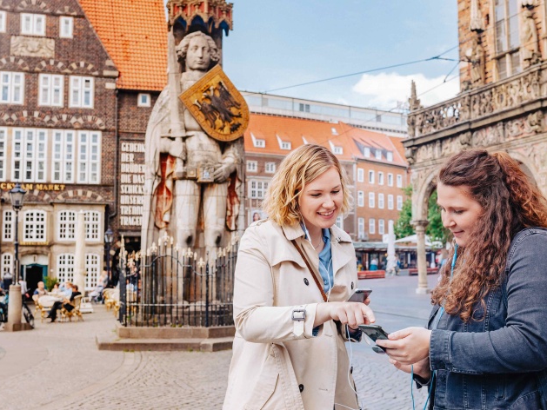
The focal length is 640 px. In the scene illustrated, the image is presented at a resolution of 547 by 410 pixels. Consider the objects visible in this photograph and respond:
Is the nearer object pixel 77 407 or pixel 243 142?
pixel 77 407

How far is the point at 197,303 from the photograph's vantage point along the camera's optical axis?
11.4m

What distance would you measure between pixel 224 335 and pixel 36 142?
24880 mm

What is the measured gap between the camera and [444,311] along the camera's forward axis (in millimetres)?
1996

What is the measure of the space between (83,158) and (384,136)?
149ft

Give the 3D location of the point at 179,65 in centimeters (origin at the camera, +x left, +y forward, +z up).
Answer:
(169, 1162, 253)

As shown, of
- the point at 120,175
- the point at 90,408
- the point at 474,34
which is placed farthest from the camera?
the point at 120,175

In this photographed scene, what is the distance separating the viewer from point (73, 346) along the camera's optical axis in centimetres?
1209

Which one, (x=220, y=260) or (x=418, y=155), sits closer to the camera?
(x=220, y=260)

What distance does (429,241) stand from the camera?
184ft

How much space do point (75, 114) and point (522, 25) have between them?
2225cm

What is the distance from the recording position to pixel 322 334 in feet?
7.55

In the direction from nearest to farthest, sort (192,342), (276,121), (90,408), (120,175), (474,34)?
(90,408) → (192,342) → (474,34) → (120,175) → (276,121)

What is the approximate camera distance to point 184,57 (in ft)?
37.9

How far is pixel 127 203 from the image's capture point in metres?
33.0

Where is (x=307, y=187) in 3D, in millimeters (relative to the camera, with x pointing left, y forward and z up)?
(-128, 2375, 67)

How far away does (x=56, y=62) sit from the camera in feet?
108

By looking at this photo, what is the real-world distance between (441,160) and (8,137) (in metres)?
21.5

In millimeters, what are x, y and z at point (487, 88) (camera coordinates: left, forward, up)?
(-6752, 19733, 3693)

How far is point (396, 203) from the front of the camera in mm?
69232

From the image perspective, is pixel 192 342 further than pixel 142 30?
No

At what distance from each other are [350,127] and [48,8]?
40865 millimetres

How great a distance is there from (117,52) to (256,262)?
35099mm
